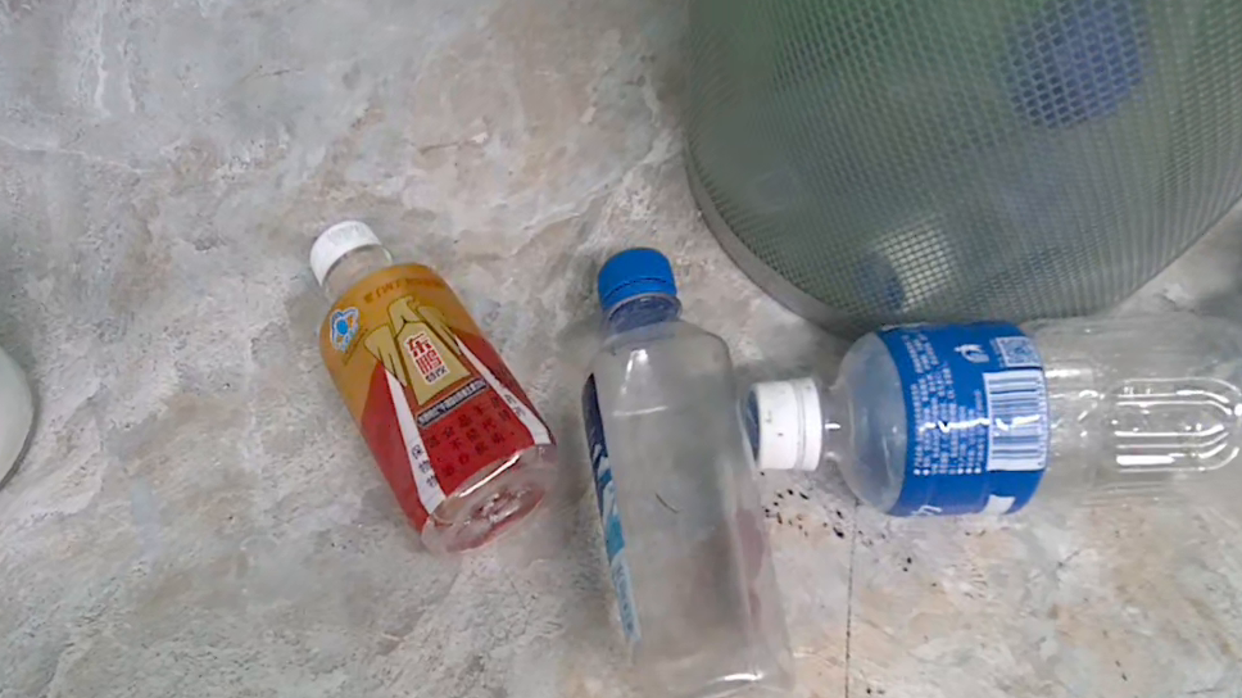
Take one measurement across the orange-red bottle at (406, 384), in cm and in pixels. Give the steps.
True size ~ 5.4 cm
Opposite edges: (355, 418), (483, 336)
Apparent size = sqrt((483 - 355)**2 + (418 - 336)**2) = 152 px
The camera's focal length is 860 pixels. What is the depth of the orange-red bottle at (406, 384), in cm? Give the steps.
Distance from the camera = focal length * true size / apparent size = 860 * 5.4 / 152 = 30.6 cm
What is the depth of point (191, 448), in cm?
36.8
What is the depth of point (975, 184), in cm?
27.2
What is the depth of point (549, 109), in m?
0.424
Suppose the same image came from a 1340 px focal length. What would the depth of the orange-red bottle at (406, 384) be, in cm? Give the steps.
Distance from the camera = focal length * true size / apparent size = 1340 * 5.4 / 152 = 47.6 cm
